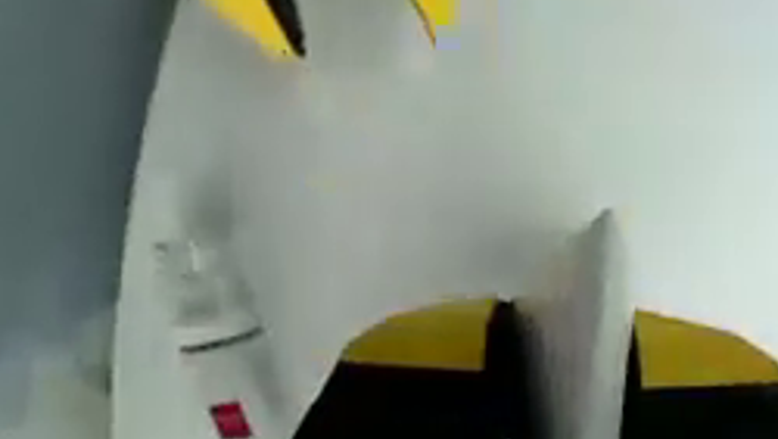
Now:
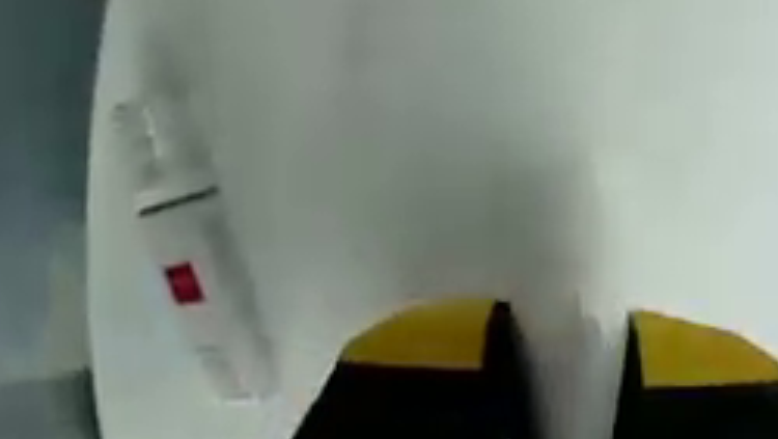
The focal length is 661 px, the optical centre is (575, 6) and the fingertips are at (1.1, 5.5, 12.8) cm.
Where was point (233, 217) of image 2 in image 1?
[281, 360]
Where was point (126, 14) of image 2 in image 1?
[169, 140]
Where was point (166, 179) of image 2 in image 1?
[211, 317]
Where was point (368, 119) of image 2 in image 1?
[427, 271]
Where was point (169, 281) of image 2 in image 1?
[214, 418]
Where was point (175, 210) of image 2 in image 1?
[221, 349]
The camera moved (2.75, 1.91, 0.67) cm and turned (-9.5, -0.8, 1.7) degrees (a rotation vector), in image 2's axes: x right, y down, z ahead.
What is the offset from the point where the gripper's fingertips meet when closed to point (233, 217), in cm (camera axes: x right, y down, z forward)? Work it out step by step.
Match in image 1: (281, 360)
Lens distortion: large, but it has little effect on this depth
Corrected for the turn = (281, 360) rotated by (9.5, 0.8, -1.7) degrees = (320, 235)
Disparity in x = 320 - 233 = 87 px
Pixels from centre = 320 - 575 = -255 px
Depth = (focal length * move right - pixels from centre * move ahead) / disparity = (661 * 2.75 - (-255) * 0.67) / 87 = (1817.75 - (-170.85)) / 87 = 1988.6 / 87 = 22.9 cm
Right of the camera ~ -13.7 cm
Down from the camera ~ 8.4 cm
Offset = (right, down, depth) - fingertips = (-13.7, 8.4, 22.9) - (1.1, 5.5, 12.8) = (-14.8, 2.9, 10.1) cm
Is that point where the fingertips would close? no
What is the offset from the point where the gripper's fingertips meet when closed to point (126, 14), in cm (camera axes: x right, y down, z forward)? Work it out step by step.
Match in image 1: (169, 140)
Lens distortion: too large to triangulate
Estimated depth ~ 23.2 cm
Right of the camera ~ -19.0 cm
Down from the camera ~ 0.3 cm
Offset = (right, down, depth) - fingertips = (-19.0, 0.3, 23.2) - (1.1, 5.5, 12.8) = (-20.1, -5.2, 10.4) cm
Is that point where the fingertips would close? no
